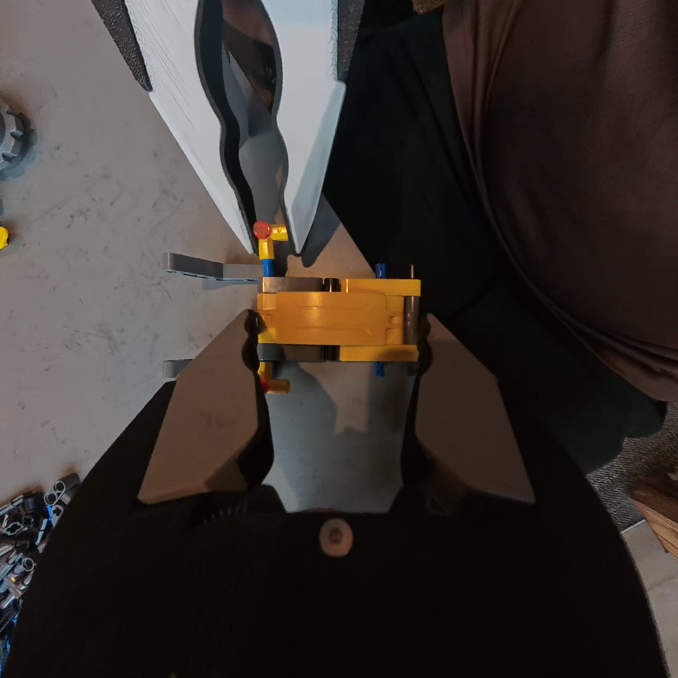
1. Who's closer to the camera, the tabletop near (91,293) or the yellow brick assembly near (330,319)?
The yellow brick assembly.
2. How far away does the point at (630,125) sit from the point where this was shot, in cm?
13.6 centimetres.
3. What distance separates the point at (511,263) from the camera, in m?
0.229 metres.
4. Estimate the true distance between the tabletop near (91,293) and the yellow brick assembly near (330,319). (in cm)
13.9 centimetres.
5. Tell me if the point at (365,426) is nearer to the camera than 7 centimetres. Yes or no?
No.
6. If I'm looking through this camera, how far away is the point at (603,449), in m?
0.263 metres.
